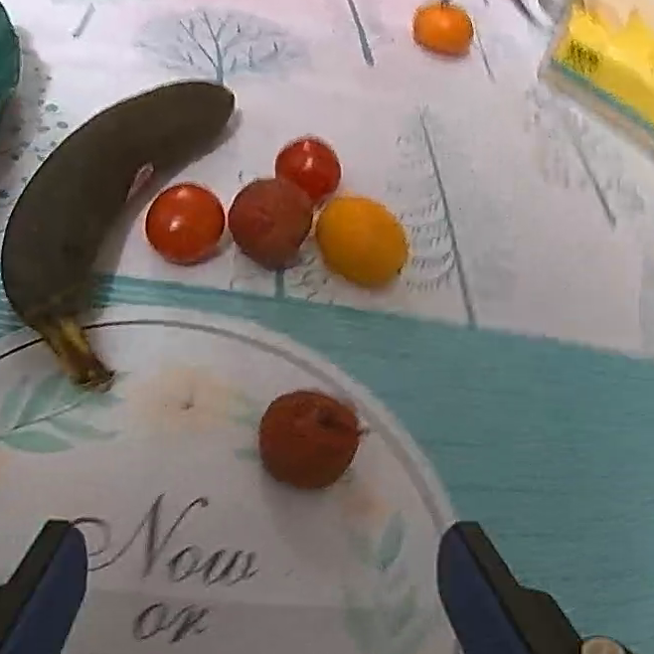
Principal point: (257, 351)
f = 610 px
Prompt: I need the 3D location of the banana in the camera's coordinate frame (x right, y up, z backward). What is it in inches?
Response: (-2.7, 1.9, -7.6)

